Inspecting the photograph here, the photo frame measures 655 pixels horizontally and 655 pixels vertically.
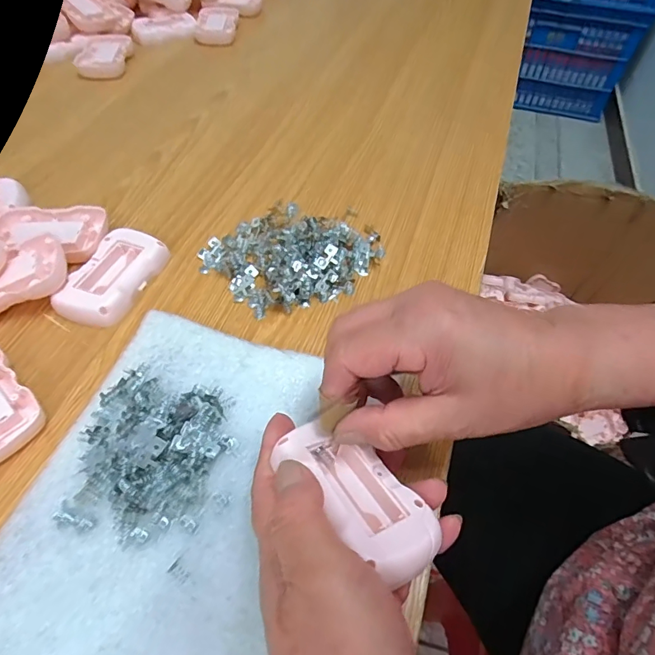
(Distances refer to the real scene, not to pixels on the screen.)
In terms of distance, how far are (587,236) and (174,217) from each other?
99.4cm

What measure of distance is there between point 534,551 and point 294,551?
33.1 centimetres

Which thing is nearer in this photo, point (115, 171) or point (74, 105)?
point (115, 171)

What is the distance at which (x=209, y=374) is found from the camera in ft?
1.004

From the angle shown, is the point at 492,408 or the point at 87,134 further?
the point at 87,134

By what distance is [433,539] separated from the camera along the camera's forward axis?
0.199 metres

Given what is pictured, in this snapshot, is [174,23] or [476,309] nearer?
[476,309]

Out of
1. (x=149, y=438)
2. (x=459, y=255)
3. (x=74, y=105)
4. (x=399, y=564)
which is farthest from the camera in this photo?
(x=74, y=105)

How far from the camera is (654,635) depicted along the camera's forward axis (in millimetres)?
228

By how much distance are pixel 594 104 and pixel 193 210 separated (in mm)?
2011

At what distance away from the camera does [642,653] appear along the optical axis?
9.00 inches

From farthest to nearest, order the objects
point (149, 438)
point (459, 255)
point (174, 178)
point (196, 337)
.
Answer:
point (174, 178) → point (459, 255) → point (196, 337) → point (149, 438)

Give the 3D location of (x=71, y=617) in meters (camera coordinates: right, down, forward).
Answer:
(-0.122, 0.139, 0.227)

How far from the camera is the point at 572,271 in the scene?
3.724ft

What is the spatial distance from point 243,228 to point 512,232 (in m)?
0.838

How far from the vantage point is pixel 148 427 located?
0.259 m

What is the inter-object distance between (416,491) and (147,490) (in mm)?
144

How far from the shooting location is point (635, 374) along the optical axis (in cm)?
21.1

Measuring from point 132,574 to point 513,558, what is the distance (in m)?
0.330

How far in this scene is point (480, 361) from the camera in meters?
0.194

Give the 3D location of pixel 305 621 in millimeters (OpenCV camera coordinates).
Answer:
(-7, 99, 155)

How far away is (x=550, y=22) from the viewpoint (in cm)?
150.2

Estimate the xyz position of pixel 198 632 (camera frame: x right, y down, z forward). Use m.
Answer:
(-0.061, 0.146, 0.224)
